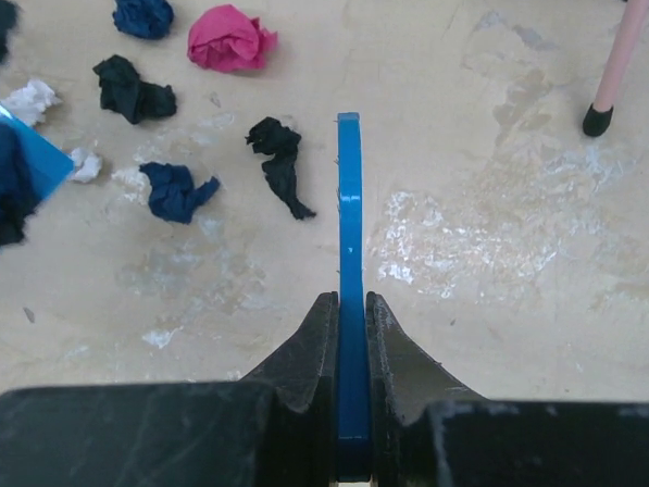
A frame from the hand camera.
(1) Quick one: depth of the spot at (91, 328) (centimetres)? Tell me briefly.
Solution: From the viewpoint of this photo, the spot at (91, 328) is 40.3 centimeters away.
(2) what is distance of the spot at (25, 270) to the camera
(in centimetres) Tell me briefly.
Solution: The distance from the camera to the spot at (25, 270) is 41.1 centimeters.
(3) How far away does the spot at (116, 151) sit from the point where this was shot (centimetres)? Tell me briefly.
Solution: The spot at (116, 151) is at a depth of 41.2 centimeters.
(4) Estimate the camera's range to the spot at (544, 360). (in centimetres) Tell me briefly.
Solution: The spot at (544, 360) has a depth from the camera of 37.1 centimeters.
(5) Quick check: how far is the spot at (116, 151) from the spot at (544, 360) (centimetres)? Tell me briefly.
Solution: Measured in 3D, the distance from the spot at (116, 151) to the spot at (544, 360) is 39.6 centimeters.
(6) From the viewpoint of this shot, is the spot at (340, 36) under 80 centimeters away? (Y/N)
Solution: Y
